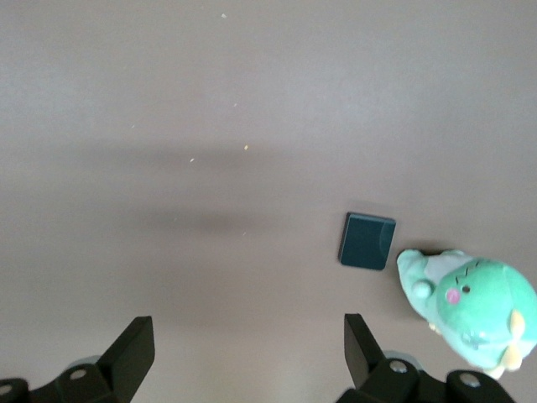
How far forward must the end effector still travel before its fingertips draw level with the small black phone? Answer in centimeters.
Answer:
32.7 cm
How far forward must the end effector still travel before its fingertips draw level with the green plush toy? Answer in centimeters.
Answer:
17.3 cm
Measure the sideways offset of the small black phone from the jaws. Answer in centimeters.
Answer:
16.1 cm to the right
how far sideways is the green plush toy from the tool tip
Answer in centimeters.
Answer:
23.1 cm to the right
